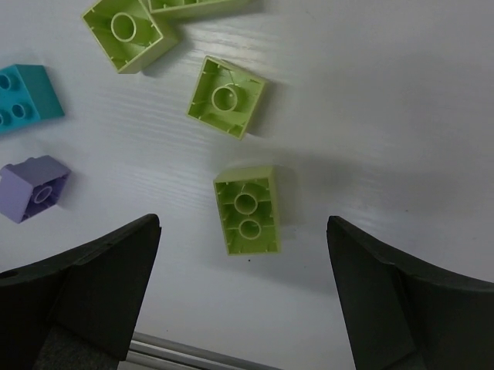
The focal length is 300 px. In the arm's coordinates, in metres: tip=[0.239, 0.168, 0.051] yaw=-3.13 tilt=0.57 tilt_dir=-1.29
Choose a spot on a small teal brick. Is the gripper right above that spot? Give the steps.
Small teal brick: at (29, 102)
Spot straight below the gripper: (249, 205)
Gap right in the picture ≈ -0.125 m
Gap up in the picture ≈ 0.054 m
Picture right, in the arm's axes = (cos(yaw), sin(yaw)) = (cos(-3.13), sin(-3.13)) = (-1.000, -0.012)
Picture up, in the arm's axes = (-sin(yaw), cos(yaw)) = (0.012, -1.000)
Move = gap right × picture right + gap up × picture up = -0.125 × (-1.000, -0.012) + 0.054 × (0.012, -1.000) = (0.126, -0.052) m
New position = tip + move = (0.239, 0.168) + (0.126, -0.052) = (0.365, 0.116) m
Length of the move = √(0.126² + (-0.052)²) = 0.136 m
Lined up (within 0.02 m)? 0.136 ≥ 0.02, so no
